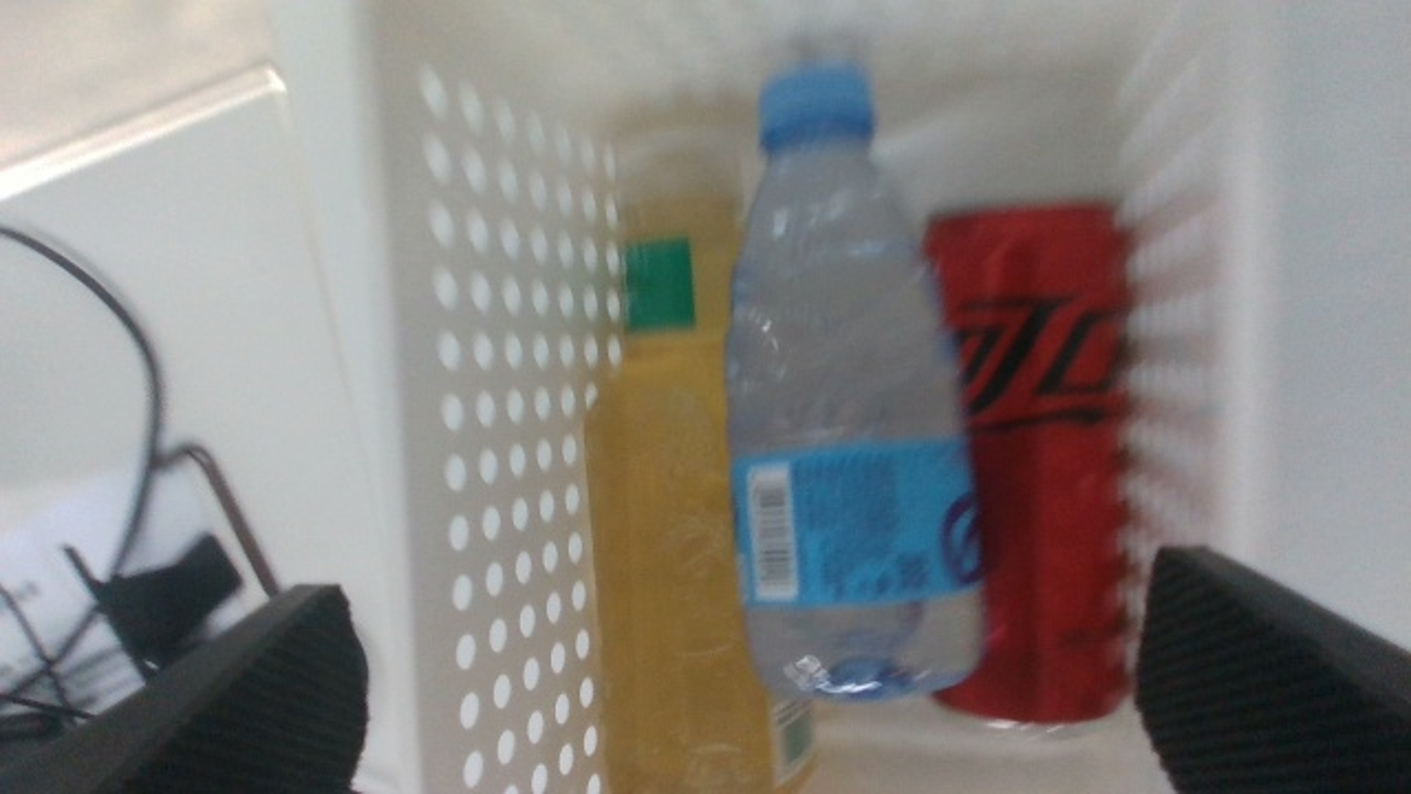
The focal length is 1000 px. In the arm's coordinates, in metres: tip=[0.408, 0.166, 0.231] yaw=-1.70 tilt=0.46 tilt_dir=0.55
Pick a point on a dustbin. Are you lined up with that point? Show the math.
Dustbin: pixel (510, 442)
Where the gripper would land: (880, 506)
Error right in the image: about -0.102 m
Error up in the image: about 0.016 m
Image right, in the arm's axes = (cos(yaw), sin(yaw)) = (cos(-1.70), sin(-1.70)) = (-0.129, -0.992)
Image up, in the arm's axes = (-sin(yaw), cos(yaw)) = (0.992, -0.129)
Move = error right * image right + error up * image up = -0.102 * (-0.129, -0.992) + 0.016 * (0.992, -0.129) = (0.029, 0.099) m
Target = tip + move = (0.408, 0.166) + (0.029, 0.099) = (0.437, 0.265) m
Length of the move = sqrt(0.029^2 + 0.099^2) = 0.103 m
Lined up (within 0.02 m)? 0.103 >= 0.02, so no
